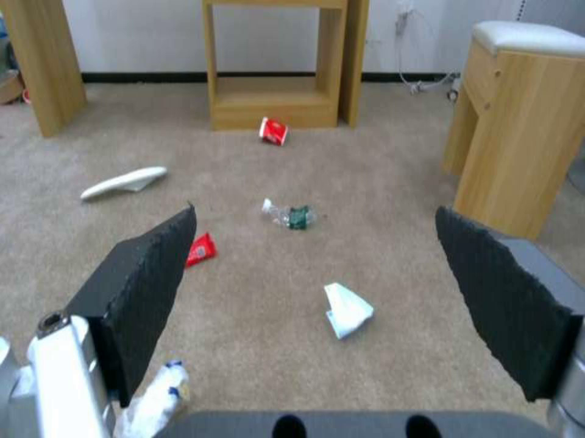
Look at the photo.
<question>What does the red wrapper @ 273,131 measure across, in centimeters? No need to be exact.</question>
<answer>Looks like 11 centimeters.</answer>
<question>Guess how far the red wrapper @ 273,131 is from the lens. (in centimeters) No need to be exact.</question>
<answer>Estimated at 124 centimeters.</answer>
